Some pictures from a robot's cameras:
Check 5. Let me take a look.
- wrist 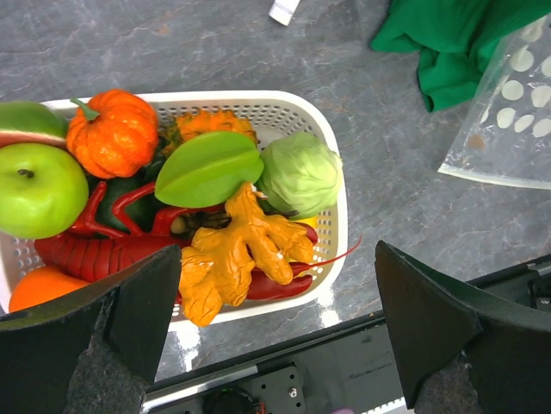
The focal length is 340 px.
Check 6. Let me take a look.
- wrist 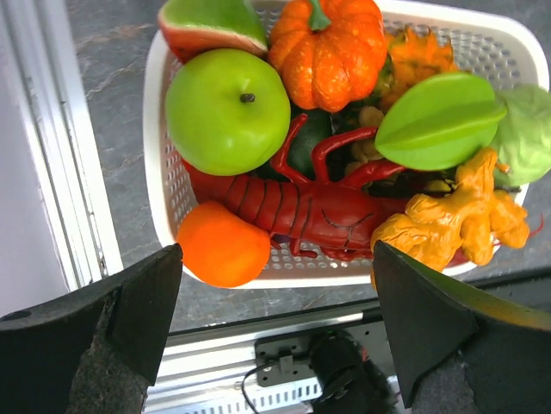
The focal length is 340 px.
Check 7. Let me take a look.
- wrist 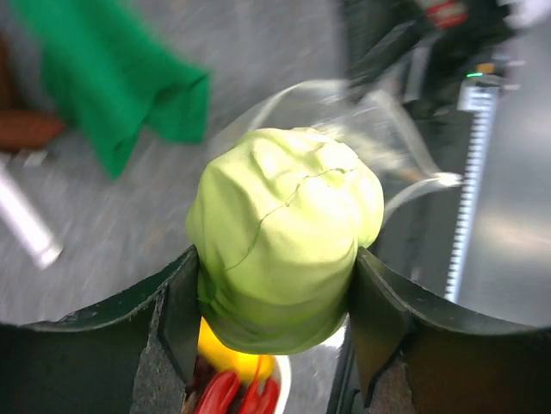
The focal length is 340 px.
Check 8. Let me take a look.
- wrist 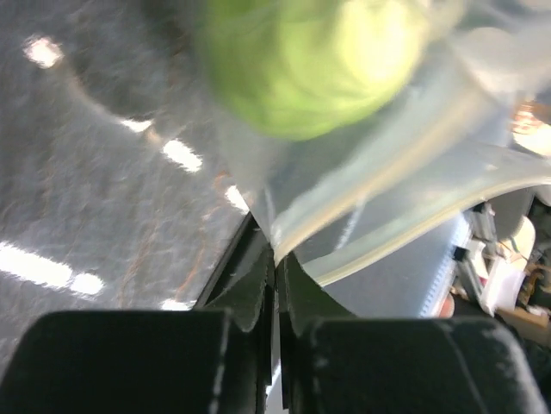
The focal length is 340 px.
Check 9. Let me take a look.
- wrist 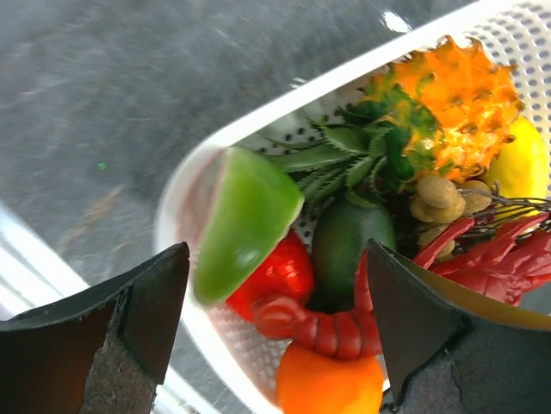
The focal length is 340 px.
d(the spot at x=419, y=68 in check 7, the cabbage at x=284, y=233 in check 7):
52.1 centimetres.
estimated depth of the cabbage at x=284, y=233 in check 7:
11.1 centimetres.
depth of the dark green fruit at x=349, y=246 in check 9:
21.2 centimetres.
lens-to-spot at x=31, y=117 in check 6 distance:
33.1 centimetres.
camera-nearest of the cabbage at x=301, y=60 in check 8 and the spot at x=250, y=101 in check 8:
The cabbage at x=301, y=60 in check 8.
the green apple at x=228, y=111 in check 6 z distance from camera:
19.5 centimetres.
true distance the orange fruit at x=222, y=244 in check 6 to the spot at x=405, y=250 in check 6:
13.6 centimetres.
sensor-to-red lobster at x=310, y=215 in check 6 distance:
25.9 centimetres.
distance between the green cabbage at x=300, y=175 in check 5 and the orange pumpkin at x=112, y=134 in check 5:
16.6 centimetres.
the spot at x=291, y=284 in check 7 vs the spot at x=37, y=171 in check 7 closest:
The spot at x=291, y=284 in check 7.
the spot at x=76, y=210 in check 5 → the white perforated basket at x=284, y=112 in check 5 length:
24.2 centimetres.
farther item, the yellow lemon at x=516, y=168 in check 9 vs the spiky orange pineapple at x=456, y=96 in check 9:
The yellow lemon.
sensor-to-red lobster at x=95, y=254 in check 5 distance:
30.9 centimetres.
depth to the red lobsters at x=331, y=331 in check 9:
22.0 centimetres.
